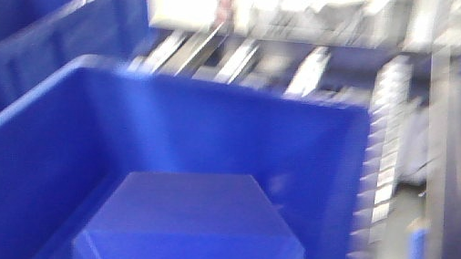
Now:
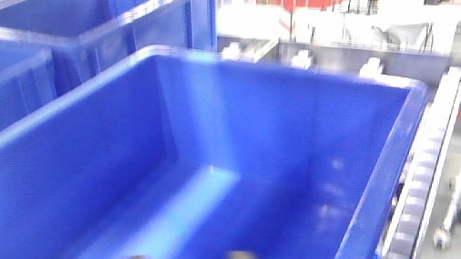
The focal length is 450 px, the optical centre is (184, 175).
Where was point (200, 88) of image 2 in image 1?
[138, 104]
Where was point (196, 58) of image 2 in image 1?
[128, 72]
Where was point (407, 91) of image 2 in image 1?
[353, 114]
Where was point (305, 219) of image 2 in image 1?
hidden
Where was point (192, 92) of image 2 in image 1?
[129, 107]
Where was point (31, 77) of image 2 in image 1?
out of view
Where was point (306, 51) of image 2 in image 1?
[248, 41]
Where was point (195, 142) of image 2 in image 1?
[136, 158]
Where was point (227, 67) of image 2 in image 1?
[165, 83]
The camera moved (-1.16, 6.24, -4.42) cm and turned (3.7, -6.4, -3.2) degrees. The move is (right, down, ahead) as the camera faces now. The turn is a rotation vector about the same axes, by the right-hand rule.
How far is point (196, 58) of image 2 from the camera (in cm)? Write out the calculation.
Match in image 1: (128, 72)
Lens distortion: small
With the camera's turn undone = (128, 72) rotated by (-3.7, 6.4, 3.2) degrees = (184, 101)
Shift in y = 101 - 58 = 43 px
Pixels from centre = 101 - 175 = -74 px
Depth = (focal length * move down - pixels from centre * move ahead) / shift = (450 * 6.24 - (-74) * (-4.42)) / 43 = (2808 - 327.08) / 43 = 2480.92 / 43 = 57.7 cm
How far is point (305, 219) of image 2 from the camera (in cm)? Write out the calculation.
Match in image 1: hidden, so can't triangulate
Estimated depth ~ 55.9 cm
